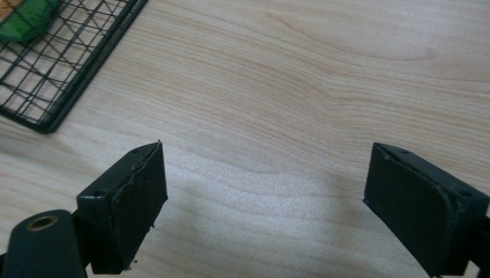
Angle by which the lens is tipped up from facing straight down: 22°
